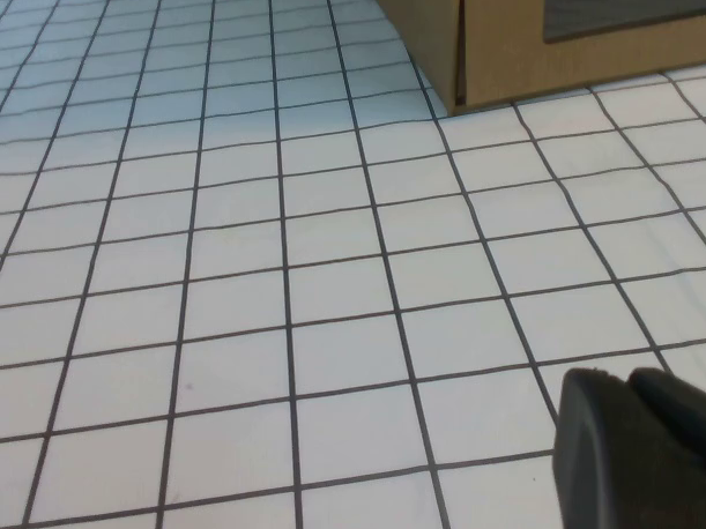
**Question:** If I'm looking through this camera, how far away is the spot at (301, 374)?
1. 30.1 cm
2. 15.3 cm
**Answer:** 1.

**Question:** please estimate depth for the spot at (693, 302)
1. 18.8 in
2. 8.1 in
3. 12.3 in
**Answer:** 3.

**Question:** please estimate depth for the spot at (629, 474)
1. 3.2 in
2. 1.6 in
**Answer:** 1.

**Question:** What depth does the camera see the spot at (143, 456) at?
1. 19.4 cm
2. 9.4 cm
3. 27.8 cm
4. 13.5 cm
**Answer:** 3.

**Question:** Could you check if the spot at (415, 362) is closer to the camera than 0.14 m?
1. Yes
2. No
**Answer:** 2.

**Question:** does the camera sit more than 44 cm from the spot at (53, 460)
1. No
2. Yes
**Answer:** 1.

